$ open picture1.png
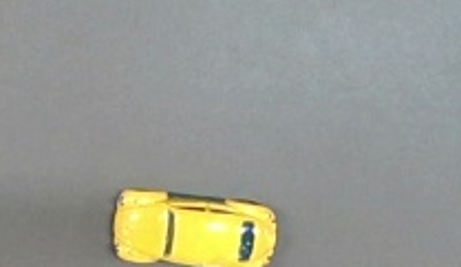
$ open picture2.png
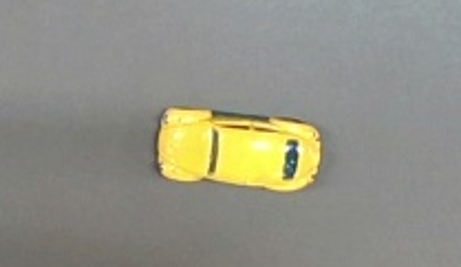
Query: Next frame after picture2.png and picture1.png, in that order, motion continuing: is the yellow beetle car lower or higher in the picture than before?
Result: lower
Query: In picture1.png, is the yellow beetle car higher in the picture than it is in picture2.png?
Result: no
